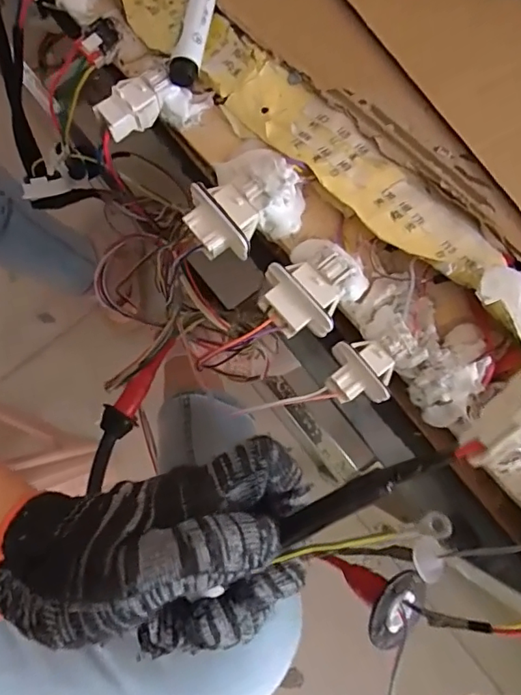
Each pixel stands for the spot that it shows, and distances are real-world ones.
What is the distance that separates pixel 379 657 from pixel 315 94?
1032mm

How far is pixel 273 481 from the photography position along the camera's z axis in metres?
0.230

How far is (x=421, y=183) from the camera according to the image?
26.6cm

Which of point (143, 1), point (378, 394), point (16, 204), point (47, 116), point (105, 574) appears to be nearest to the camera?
point (105, 574)

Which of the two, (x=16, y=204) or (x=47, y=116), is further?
(x=16, y=204)

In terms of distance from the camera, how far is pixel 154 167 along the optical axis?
51.4 cm

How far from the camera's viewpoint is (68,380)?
1.056 meters

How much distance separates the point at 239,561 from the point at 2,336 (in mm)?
952

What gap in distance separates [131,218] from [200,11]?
322 mm

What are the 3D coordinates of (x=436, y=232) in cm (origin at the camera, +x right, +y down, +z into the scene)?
(8.7, -6.0, 26.2)

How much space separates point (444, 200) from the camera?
0.873 ft

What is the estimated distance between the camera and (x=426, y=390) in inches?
9.72

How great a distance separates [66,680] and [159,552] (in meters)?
0.265

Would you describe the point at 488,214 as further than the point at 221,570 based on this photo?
Yes

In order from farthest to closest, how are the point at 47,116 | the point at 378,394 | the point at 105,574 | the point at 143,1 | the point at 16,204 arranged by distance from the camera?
the point at 16,204 > the point at 47,116 > the point at 143,1 > the point at 378,394 > the point at 105,574

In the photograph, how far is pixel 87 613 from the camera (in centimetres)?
19.5

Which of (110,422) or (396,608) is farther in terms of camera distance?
(110,422)

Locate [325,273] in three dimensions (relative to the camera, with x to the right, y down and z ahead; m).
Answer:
(0.030, -0.037, 0.245)

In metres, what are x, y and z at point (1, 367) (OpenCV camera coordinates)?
(-0.533, 0.036, 1.010)

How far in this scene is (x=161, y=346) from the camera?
38.8 centimetres

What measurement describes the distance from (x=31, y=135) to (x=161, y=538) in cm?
35.9

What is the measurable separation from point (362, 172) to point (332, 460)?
598mm

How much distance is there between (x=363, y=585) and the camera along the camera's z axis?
0.950 feet
